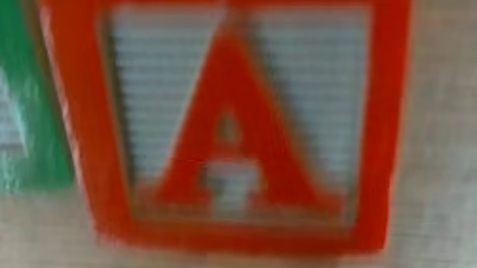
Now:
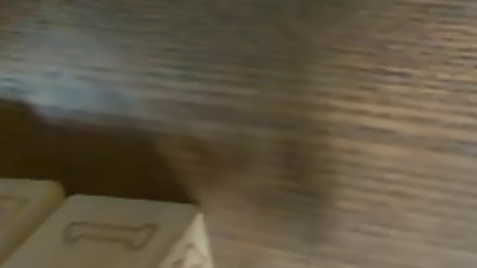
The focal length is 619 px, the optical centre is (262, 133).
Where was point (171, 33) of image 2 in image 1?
out of view
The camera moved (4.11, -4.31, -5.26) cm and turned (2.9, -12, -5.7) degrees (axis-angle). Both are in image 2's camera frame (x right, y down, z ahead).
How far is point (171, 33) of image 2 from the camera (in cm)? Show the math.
Same point in image 1: out of view, so can't triangulate
Depth ≈ 10.1 cm
